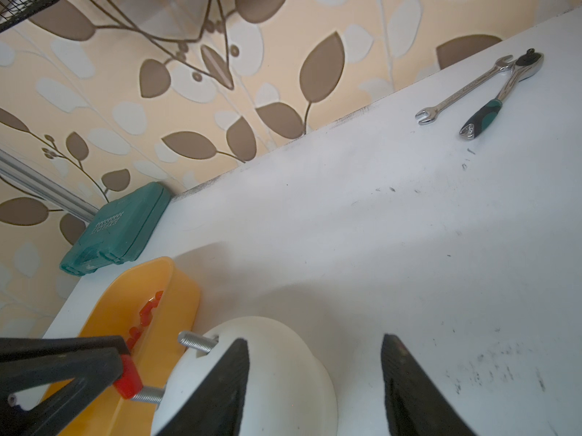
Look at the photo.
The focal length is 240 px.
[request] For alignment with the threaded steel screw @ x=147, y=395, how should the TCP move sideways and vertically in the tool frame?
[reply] left: 115 millimetres / down: 93 millimetres
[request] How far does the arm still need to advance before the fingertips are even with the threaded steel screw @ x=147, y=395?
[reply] 35 millimetres
